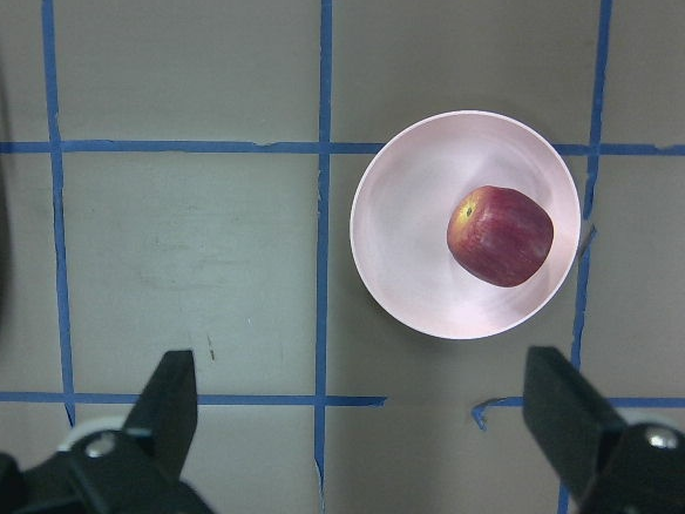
In the camera's view, would moving the gripper a little to the right bring it sideways nearer to the apple?
yes

If this image were rotated 180 degrees, which side of the apple would the gripper be on, right or left?
right

